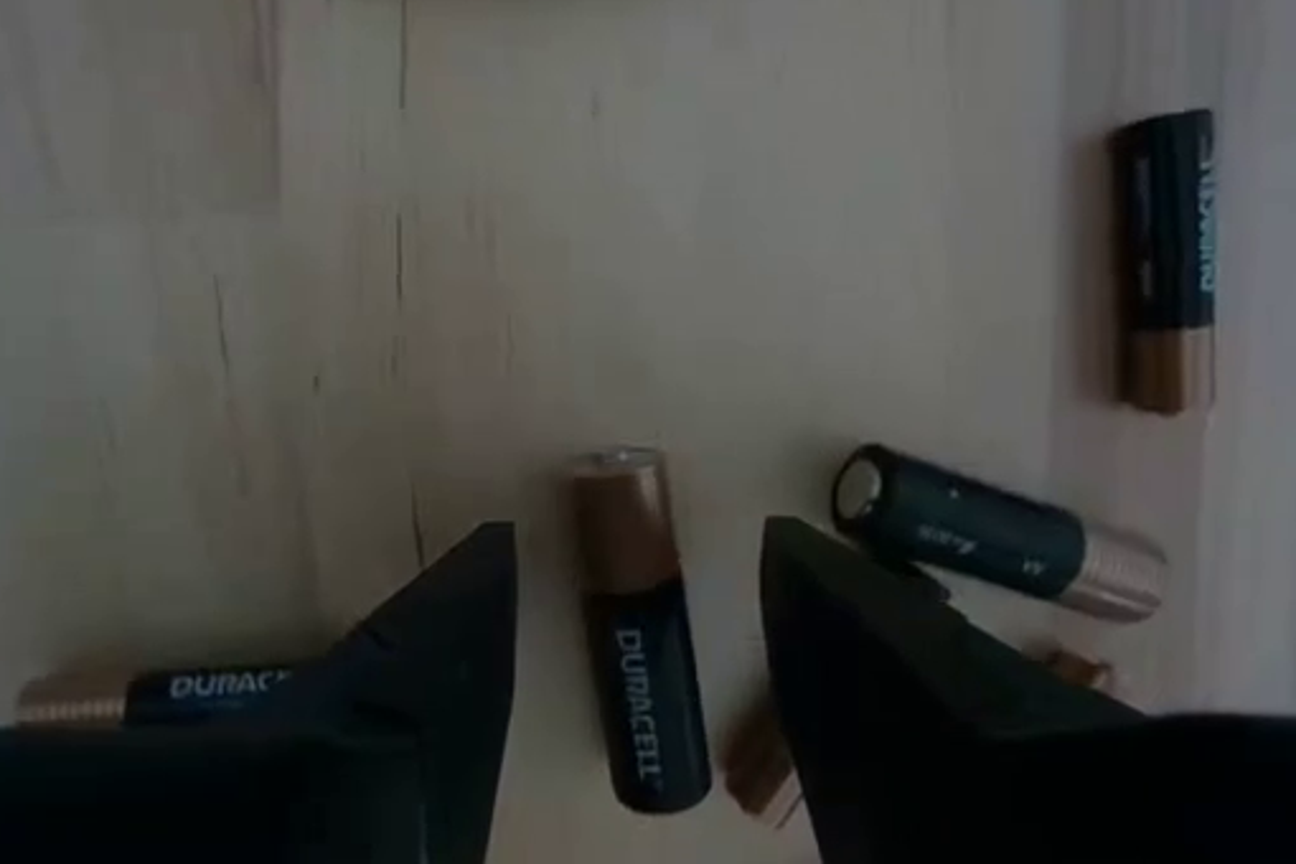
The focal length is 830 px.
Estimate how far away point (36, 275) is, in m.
0.100
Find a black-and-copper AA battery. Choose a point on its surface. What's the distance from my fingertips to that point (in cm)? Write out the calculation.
Where the fingertips would meet: pixel (618, 552), depth ≈ 10.9 cm
Black-and-copper AA battery: pixel (644, 661), depth ≈ 10.7 cm
Ahead = object depth − fingertip depth = 10.7 − 10.9 = -0.2 cm
Right of the fingertips ≈ 0.3 cm
Down from the fingertips ≈ 1.4 cm
Total distance = √(ahead² + right² + down²) = √((-0.2)² + 0.3² + 1.4²) = 1.4 cm
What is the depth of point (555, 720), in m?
0.118
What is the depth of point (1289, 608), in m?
0.138
